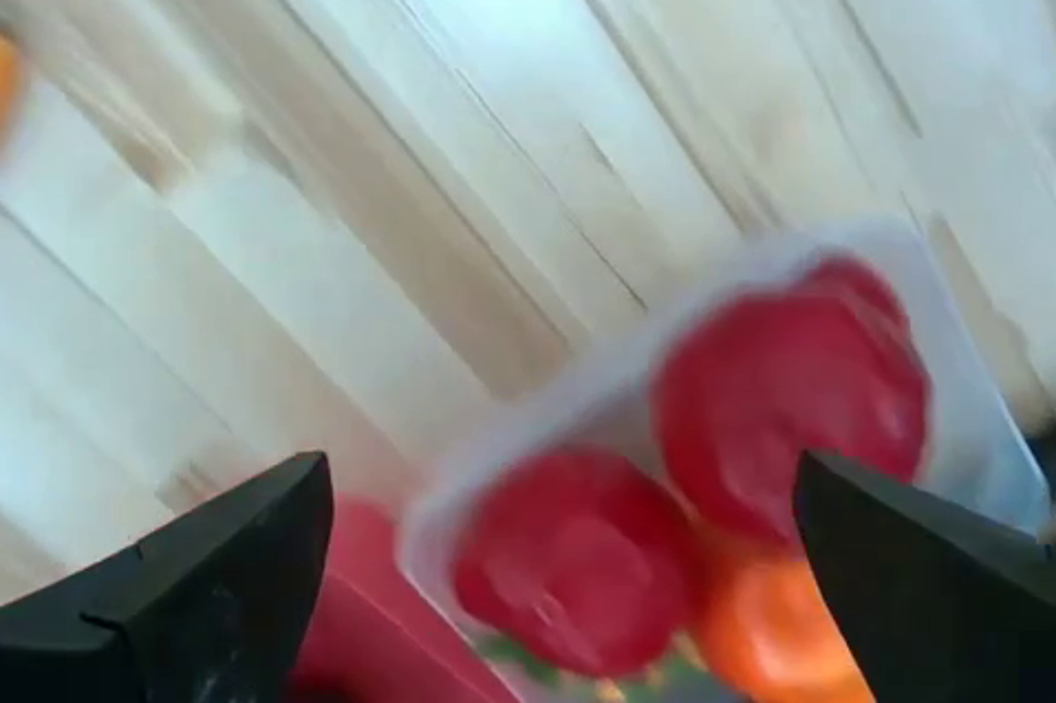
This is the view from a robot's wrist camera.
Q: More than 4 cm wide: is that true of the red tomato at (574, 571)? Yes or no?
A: Yes
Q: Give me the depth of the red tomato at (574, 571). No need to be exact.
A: Around 20 cm
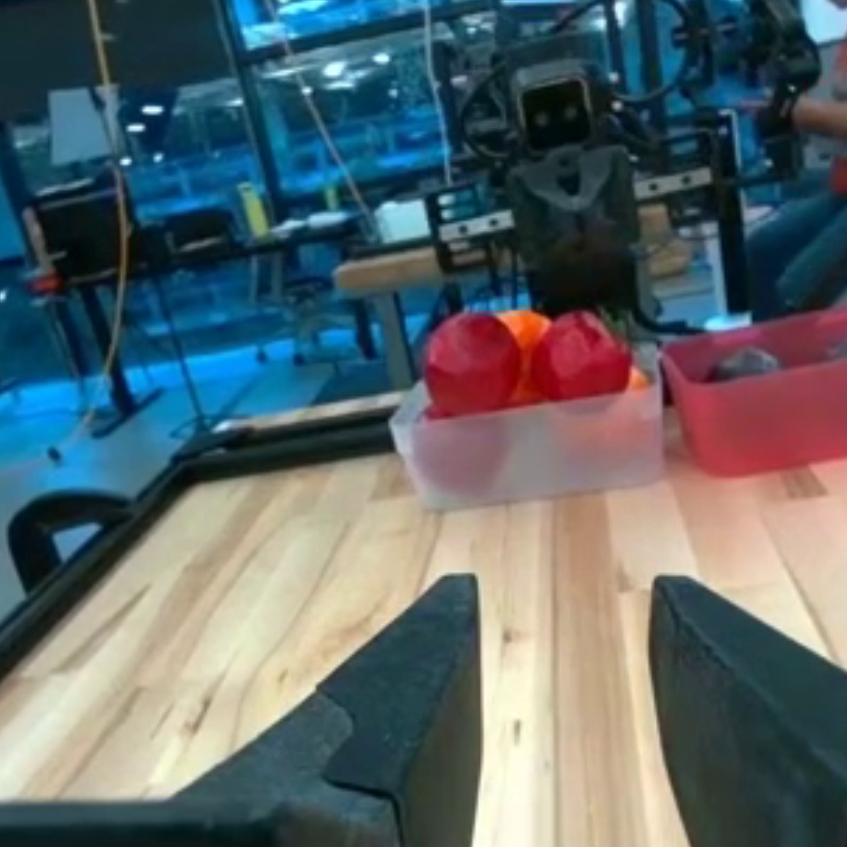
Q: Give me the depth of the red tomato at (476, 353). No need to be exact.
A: Around 58 cm
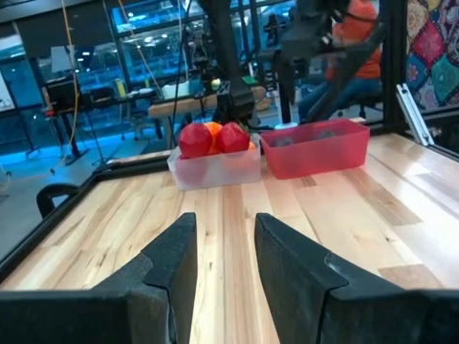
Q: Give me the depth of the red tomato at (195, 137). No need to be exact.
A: Around 58 cm
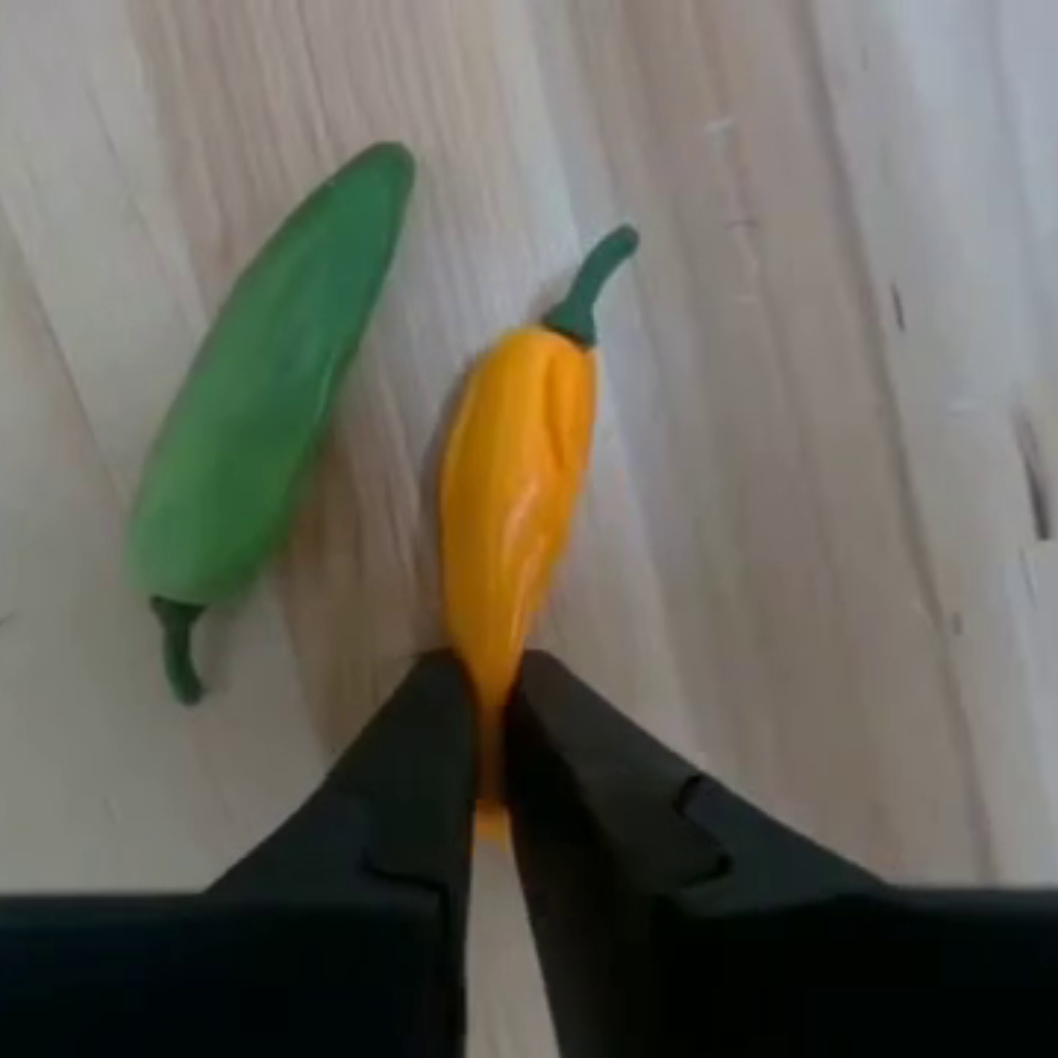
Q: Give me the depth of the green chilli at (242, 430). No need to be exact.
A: Around 10 cm
